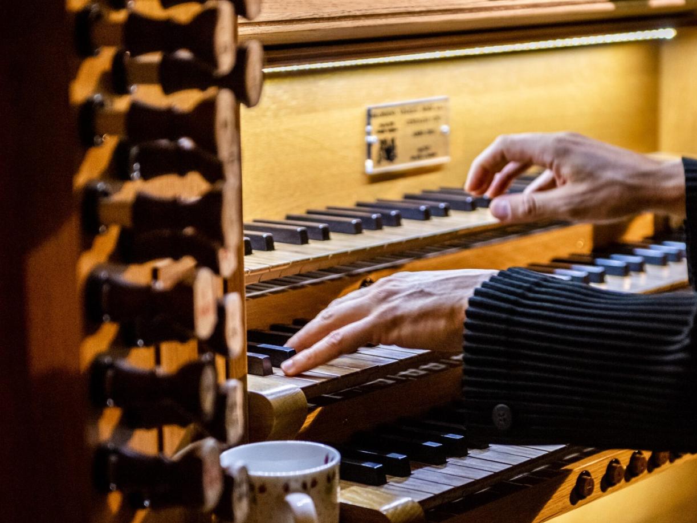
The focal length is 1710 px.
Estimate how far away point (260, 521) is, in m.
1.163
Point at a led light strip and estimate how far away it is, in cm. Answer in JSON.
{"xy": [486, 49], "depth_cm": 186.3}
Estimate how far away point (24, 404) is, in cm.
108.5
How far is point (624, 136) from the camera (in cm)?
216.1
